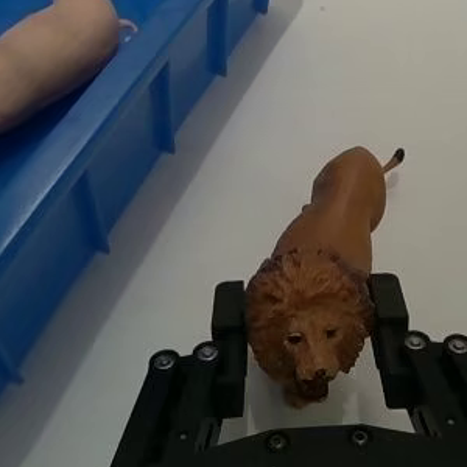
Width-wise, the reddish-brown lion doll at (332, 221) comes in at 2.7 cm.
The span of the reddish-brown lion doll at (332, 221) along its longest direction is 7.5 cm.
